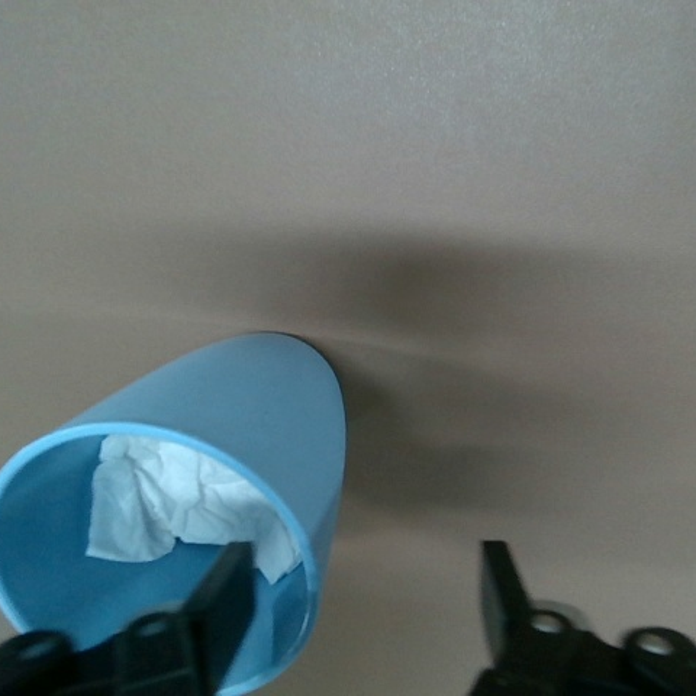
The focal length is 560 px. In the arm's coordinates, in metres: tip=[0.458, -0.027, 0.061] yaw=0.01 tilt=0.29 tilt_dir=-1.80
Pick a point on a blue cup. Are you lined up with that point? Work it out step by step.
Blue cup: pixel (254, 399)
Spot straight below the gripper: (387, 445)
Gap right in the image: about -0.028 m
Gap up in the image: about 0.051 m
Image right, in the arm's axes = (cos(yaw), sin(yaw)) = (cos(0.01), sin(0.01)) = (1.000, 0.010)
Image up, in the arm's axes = (-sin(yaw), cos(yaw)) = (-0.010, 1.000)
Move = gap right * image right + gap up * image up = -0.028 * (1.000, 0.010) + 0.051 * (-0.010, 1.000) = (-0.029, 0.051) m
New position = tip + move = (0.458, -0.027) + (-0.029, 0.051) = (0.429, 0.024) m
Distance to move = sqrt((-0.029)^2 + 0.051^2) = 0.059 m
Lined up (within 0.02 m)? 0.059 >= 0.02, so no
